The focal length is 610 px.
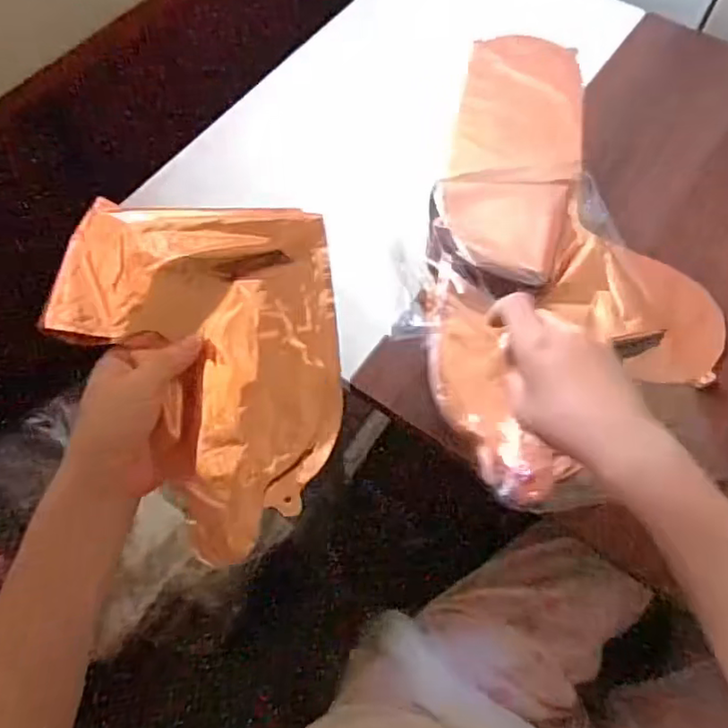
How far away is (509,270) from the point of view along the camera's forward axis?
49.4cm

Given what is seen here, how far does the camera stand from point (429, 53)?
0.67 metres

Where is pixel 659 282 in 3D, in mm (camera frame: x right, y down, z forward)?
(252, -69, 519)

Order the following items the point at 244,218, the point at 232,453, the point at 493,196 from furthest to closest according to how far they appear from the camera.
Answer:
the point at 493,196 > the point at 244,218 > the point at 232,453

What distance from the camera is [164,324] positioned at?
38.6cm

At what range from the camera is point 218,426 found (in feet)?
1.21

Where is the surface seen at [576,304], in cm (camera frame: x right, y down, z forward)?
(17.8, -5.0, 51.0)

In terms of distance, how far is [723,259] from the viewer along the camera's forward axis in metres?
0.55

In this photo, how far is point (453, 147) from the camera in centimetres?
61.3

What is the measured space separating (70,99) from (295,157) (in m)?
0.36

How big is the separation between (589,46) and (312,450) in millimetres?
584

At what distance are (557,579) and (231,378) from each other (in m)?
0.37

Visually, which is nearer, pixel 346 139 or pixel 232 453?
pixel 232 453

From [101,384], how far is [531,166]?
449mm

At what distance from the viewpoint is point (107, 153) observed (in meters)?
0.81

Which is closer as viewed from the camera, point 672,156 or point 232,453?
point 232,453

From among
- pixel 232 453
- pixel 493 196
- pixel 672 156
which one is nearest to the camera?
pixel 232 453

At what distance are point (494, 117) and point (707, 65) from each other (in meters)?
0.26

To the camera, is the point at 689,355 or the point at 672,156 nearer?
the point at 689,355

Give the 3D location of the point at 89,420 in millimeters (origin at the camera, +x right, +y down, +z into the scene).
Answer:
(-162, 33, 357)

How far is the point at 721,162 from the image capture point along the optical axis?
23.76 inches

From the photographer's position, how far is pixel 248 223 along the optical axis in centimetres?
39.8

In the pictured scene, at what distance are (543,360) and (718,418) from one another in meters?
0.25
